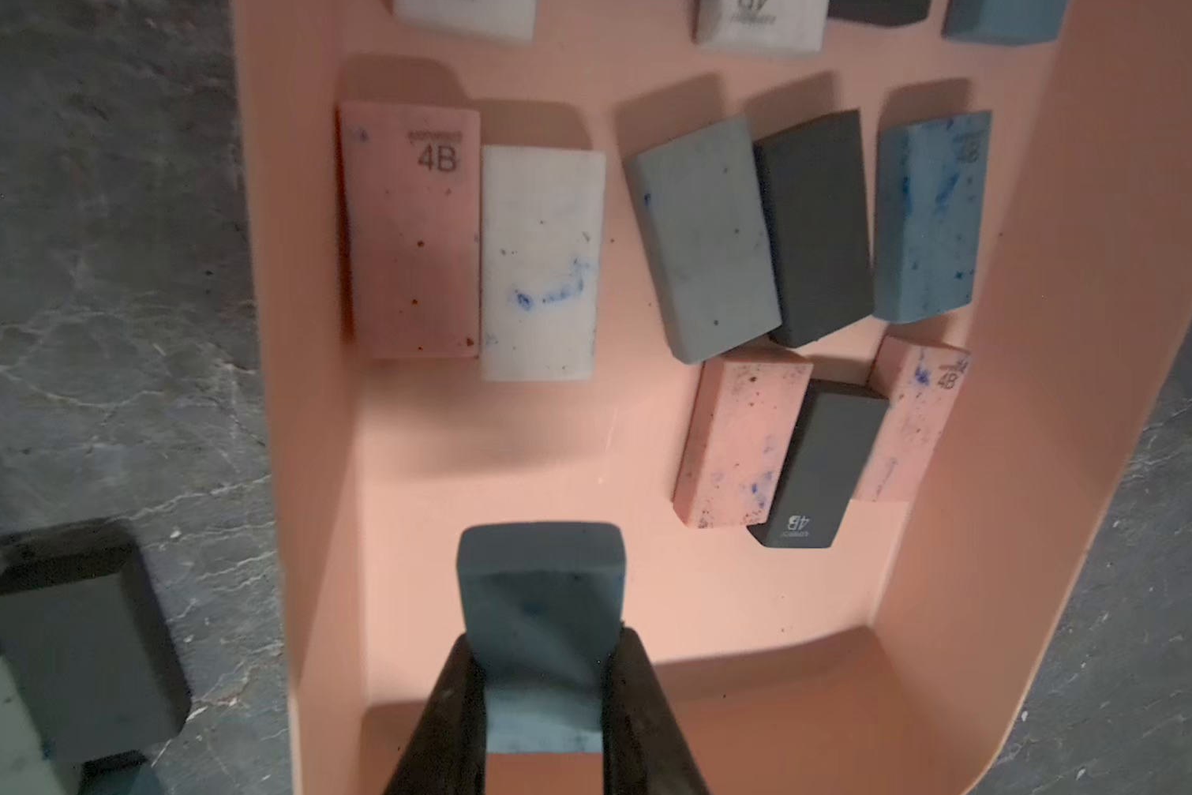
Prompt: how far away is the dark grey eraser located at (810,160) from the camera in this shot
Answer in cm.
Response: Around 11 centimetres.

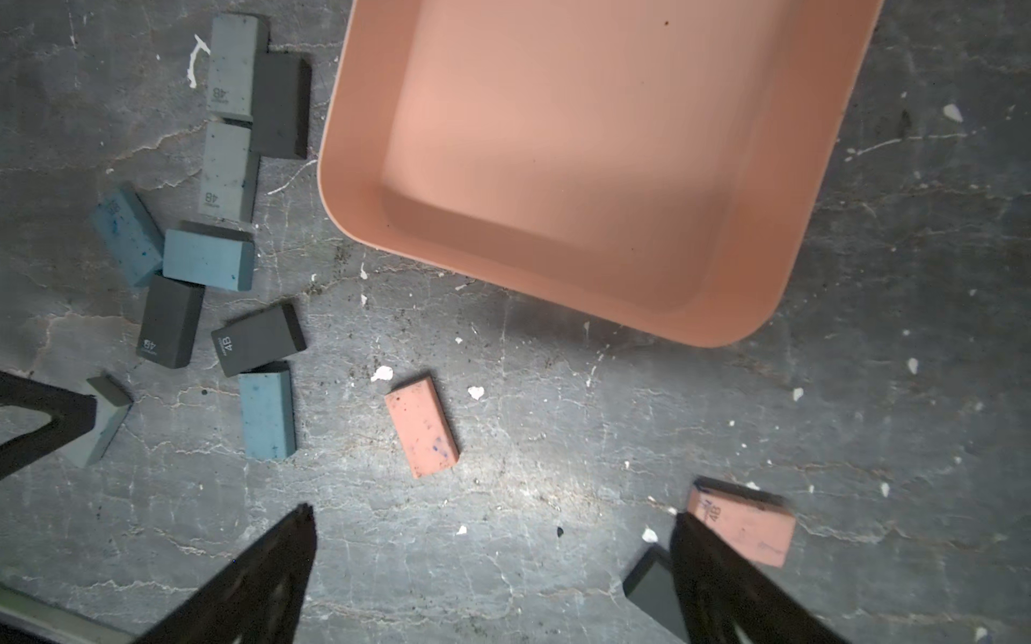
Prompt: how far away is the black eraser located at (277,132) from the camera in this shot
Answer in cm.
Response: Around 18 centimetres.

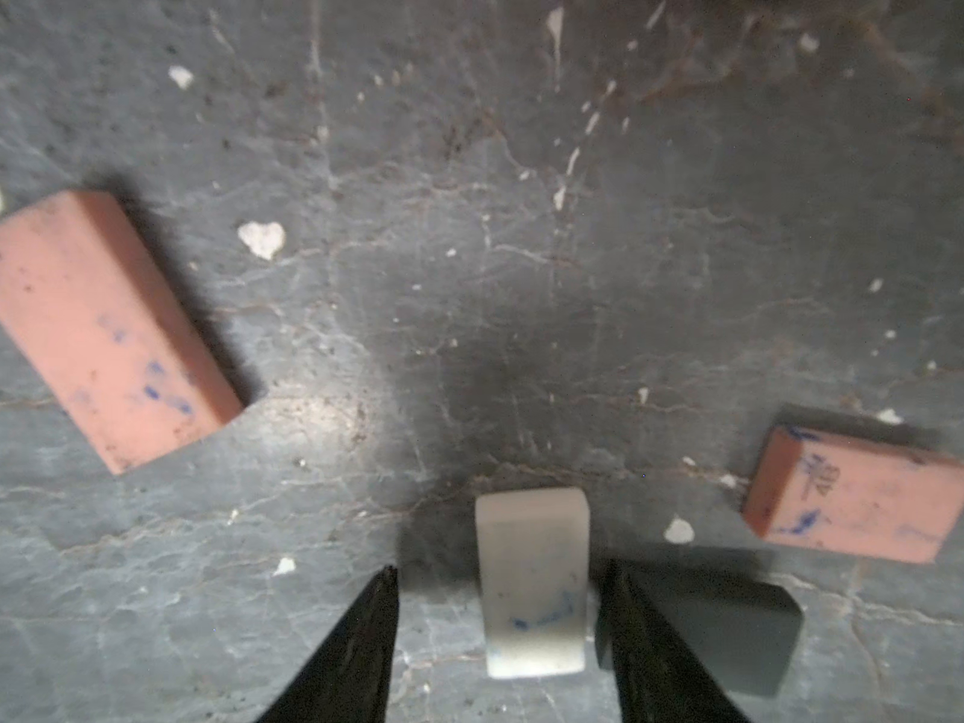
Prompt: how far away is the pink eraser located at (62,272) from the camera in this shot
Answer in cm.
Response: Around 7 centimetres.

